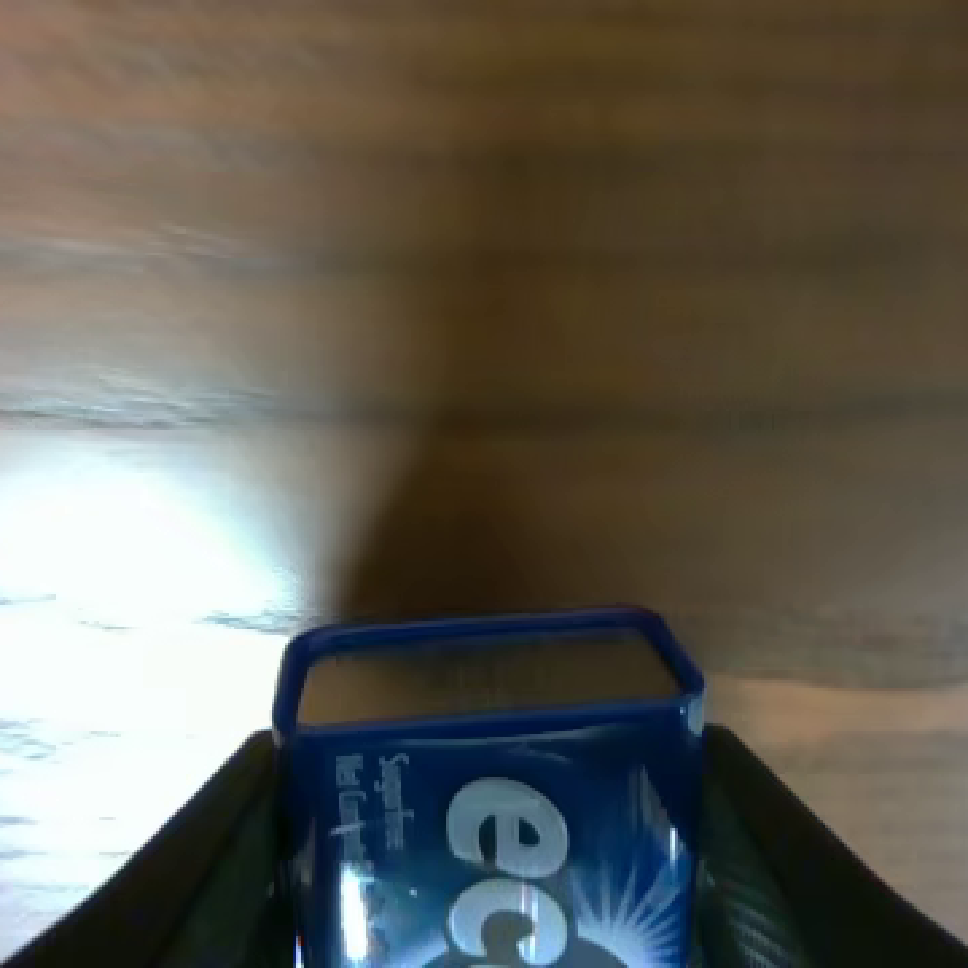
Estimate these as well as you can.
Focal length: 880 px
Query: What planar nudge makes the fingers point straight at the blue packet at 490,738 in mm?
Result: 1 right; 18 up
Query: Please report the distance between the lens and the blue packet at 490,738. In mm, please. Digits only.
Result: 77
